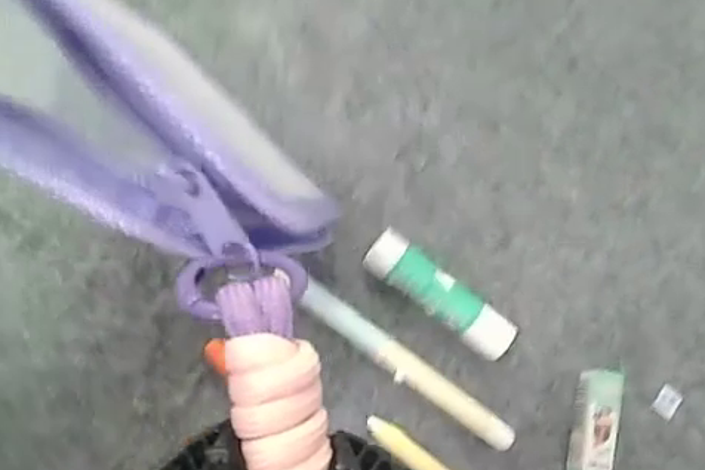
Q: Calculate the distance from the eraser near (597, 427) to the counter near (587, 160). Tell me briefly.
A: My estimate is 14.6 cm.
Q: How wide does the hand have to open to take the glue stick? Tell me briefly.
A: It's about 2.1 cm across.
Q: Let me know the length of the glue stick. Tell me briefly.
A: Maybe 8.6 cm.
